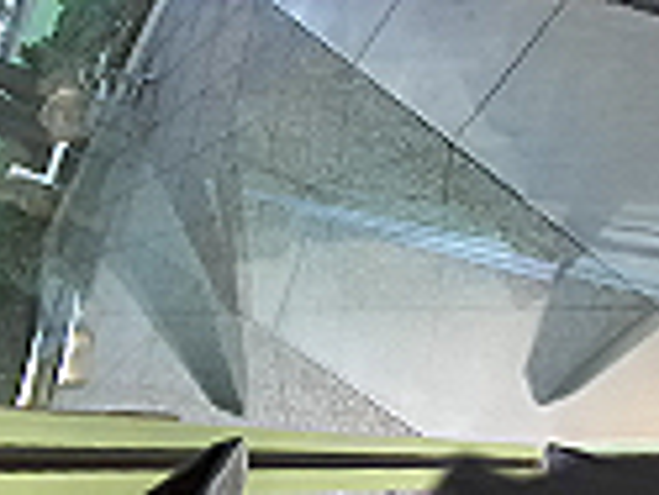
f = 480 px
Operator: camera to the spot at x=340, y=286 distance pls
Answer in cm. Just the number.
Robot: 133.2
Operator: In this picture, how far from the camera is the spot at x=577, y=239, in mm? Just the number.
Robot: 1103
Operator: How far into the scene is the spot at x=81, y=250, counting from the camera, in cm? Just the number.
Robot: 43.8
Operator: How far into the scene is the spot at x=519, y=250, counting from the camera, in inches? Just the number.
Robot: 45.7
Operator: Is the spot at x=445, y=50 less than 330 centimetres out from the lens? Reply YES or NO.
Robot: YES
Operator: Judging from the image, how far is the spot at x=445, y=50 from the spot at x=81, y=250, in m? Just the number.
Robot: 1.329
